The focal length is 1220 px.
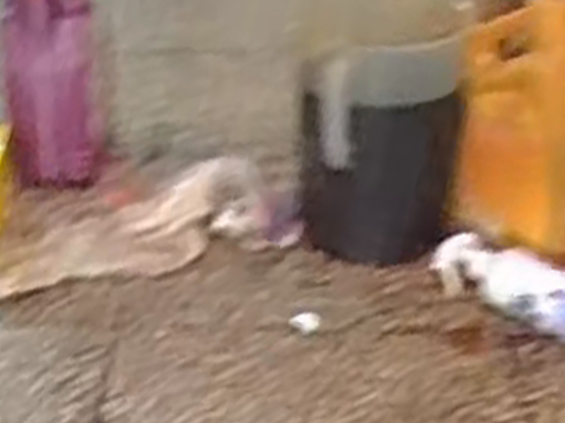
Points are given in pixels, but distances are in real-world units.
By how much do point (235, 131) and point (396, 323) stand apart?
0.529 m

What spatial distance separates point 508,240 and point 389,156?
14.9cm

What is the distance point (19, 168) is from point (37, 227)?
150 mm

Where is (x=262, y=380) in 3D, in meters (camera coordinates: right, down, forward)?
(-0.019, 0.158, 1.148)

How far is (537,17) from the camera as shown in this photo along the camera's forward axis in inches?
48.19

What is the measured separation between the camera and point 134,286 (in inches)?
50.05

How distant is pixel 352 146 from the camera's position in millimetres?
1231

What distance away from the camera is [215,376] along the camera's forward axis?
45.04 inches

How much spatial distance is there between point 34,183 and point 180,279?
266mm

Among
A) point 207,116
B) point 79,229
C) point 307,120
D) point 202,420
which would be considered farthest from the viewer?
point 207,116

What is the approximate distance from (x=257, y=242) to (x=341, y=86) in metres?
0.240

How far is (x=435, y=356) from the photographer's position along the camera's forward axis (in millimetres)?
1178

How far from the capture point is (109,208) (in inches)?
54.61

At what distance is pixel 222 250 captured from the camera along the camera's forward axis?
4.368 feet

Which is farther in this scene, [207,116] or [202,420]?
[207,116]

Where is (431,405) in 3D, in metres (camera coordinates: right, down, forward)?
(0.135, 0.176, 1.121)

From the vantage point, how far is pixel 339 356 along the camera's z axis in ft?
3.891

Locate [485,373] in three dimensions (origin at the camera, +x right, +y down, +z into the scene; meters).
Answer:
(0.188, 0.151, 1.160)

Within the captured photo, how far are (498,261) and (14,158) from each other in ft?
1.995

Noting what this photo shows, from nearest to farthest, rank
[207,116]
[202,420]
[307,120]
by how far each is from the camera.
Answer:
[202,420], [307,120], [207,116]

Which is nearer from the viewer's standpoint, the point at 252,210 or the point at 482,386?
the point at 482,386

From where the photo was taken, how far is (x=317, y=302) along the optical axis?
1.258m

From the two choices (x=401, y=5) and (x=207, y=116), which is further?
(x=207, y=116)
